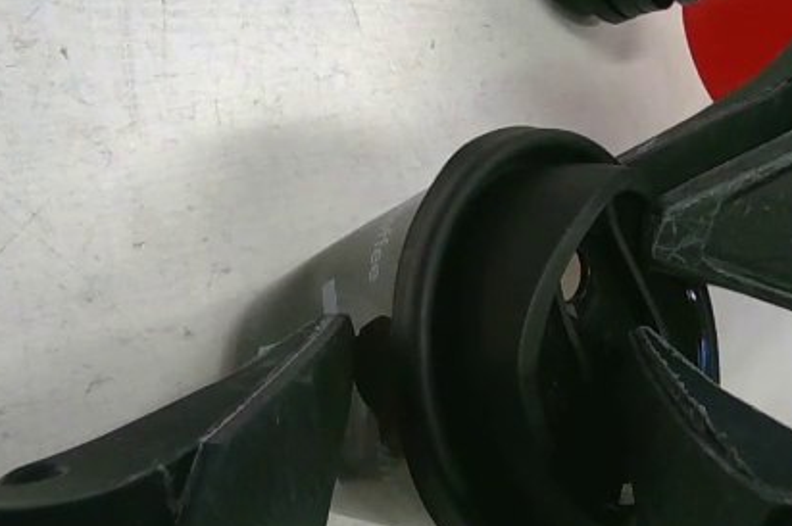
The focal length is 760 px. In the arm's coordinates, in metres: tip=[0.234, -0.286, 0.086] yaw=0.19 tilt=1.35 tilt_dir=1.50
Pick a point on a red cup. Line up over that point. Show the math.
Red cup: pixel (741, 31)
Spot straight below the gripper: (483, 339)
Error right in the image ~ 0.268 m
Error up in the image ~ 0.244 m
Image right, in the arm's axes = (cos(yaw), sin(yaw)) = (cos(0.19), sin(0.19)) = (0.982, 0.189)
Image up, in the arm's axes = (-sin(yaw), cos(yaw)) = (-0.189, 0.982)
Move = error right * image right + error up * image up = 0.268 * (0.982, 0.189) + 0.244 * (-0.189, 0.982) = (0.217, 0.290) m
New position = tip + move = (0.234, -0.286) + (0.217, 0.290) = (0.451, 0.004) m
Distance to move = sqrt(0.217**2 + 0.290**2) = 0.362 m
Lined up before moving (within 0.02 m)? 0.362 >= 0.02, so no
